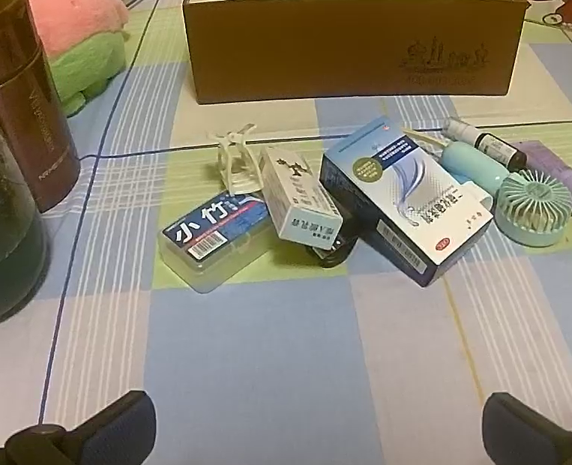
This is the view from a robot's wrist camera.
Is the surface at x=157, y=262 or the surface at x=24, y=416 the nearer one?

surface at x=24, y=416

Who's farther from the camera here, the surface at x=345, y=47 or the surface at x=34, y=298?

surface at x=345, y=47

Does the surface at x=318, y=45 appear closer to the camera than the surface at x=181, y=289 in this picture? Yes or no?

No.

